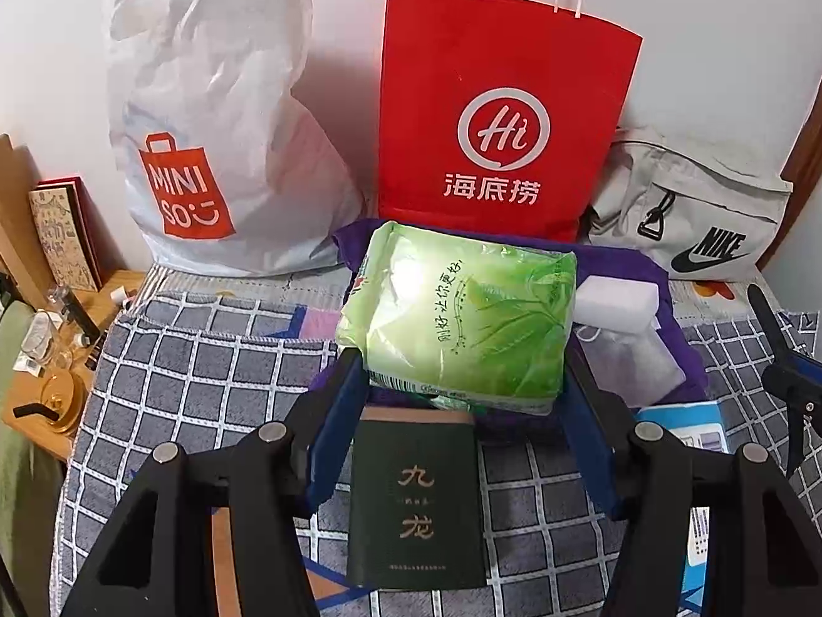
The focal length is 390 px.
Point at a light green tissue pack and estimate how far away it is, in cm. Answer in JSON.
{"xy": [453, 316], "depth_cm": 11.4}
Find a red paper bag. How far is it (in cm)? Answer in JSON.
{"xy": [505, 95], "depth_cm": 31.4}
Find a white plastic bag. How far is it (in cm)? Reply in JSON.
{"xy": [237, 180], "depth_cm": 25.2}
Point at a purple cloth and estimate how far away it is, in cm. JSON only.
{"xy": [616, 262], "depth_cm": 42.9}
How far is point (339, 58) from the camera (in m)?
0.376
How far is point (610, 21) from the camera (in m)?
0.372
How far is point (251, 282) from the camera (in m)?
0.357
